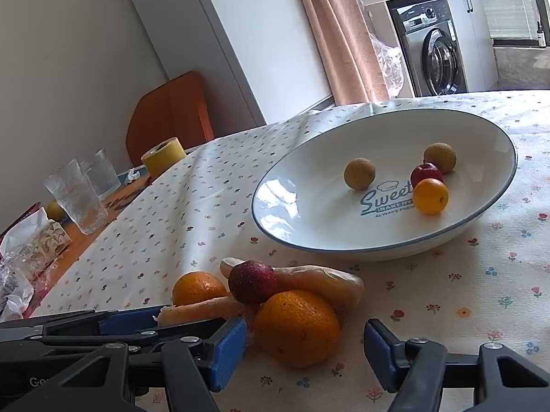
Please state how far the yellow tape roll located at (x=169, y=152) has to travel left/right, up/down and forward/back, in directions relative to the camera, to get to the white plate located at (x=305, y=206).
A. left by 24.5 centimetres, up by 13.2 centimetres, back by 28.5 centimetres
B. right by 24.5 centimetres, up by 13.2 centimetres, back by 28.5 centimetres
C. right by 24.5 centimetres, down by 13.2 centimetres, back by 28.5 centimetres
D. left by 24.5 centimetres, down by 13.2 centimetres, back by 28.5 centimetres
C

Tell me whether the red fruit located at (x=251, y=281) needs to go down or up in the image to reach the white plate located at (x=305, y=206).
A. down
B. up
B

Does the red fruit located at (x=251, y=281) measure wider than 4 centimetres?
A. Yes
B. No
B

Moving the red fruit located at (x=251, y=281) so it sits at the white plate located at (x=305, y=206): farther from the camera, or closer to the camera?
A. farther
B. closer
A

